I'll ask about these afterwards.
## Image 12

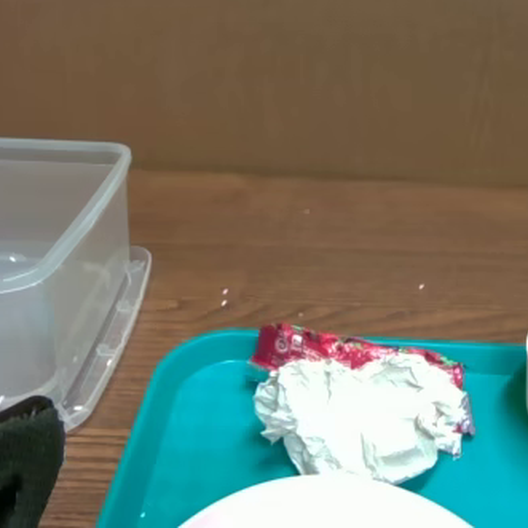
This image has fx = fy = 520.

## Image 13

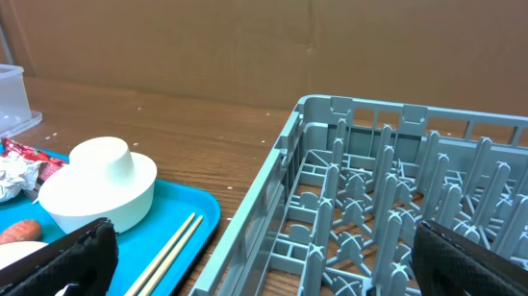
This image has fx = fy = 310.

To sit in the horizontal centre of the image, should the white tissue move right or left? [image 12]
Left.
